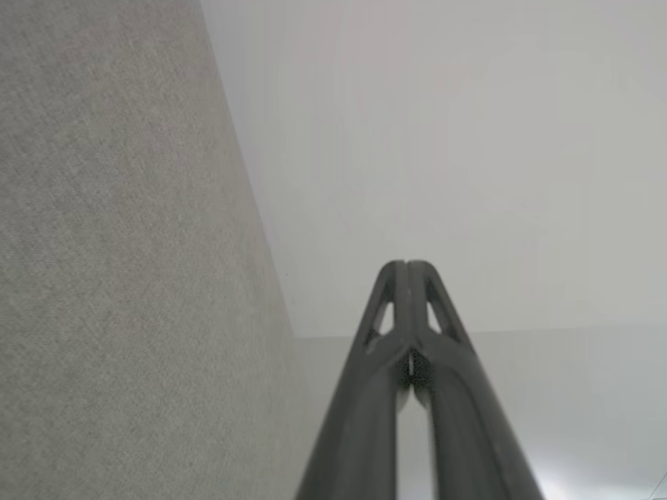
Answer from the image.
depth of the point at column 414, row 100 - 58.4 cm
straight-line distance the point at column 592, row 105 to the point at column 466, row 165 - 18.5 cm
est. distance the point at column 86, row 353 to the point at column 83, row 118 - 10.9 cm
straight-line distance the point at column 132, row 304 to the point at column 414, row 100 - 44.4 cm
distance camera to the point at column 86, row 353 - 23.5 cm
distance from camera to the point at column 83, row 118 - 22.9 cm
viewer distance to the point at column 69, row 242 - 22.3 cm
